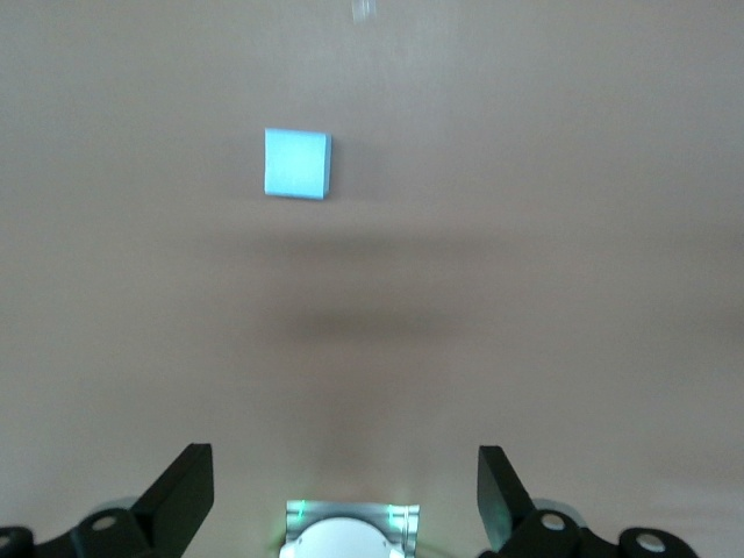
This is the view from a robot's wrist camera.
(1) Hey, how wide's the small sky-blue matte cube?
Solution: approx. 0.063 m
